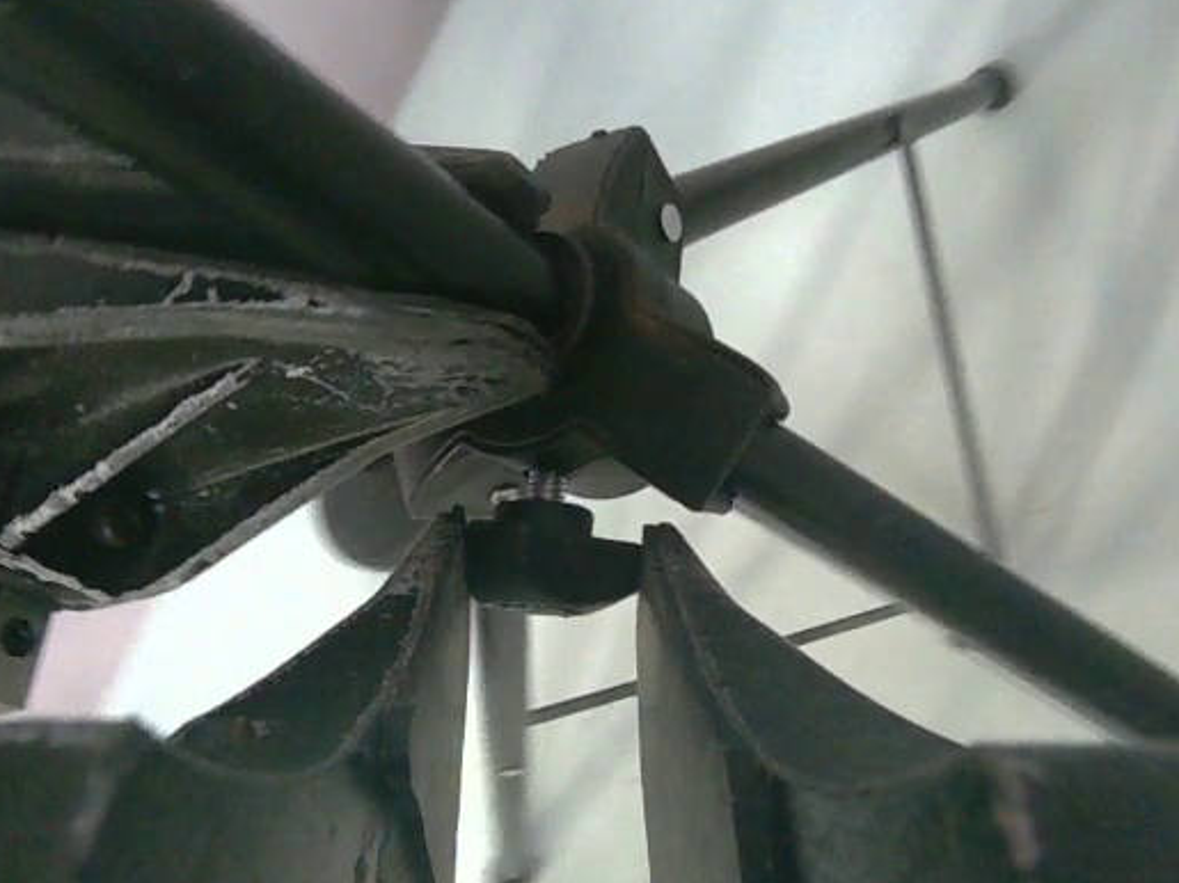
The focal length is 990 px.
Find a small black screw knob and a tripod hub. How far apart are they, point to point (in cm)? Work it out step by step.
Small black screw knob: pixel (550, 554), depth ≈ 13.9 cm
Tripod hub: pixel (651, 371), depth ≈ 13.0 cm
Gap in the image plane ≈ 2.9 cm
Depth gap = 13.9 − 13.0 = 0.9 cm
Distance = √(gap in the image plane² + depth gap²) = √(2.9² + 0.9²) = 3.0 cm
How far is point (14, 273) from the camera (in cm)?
11.6
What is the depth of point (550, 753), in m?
0.427
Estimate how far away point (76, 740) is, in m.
0.034
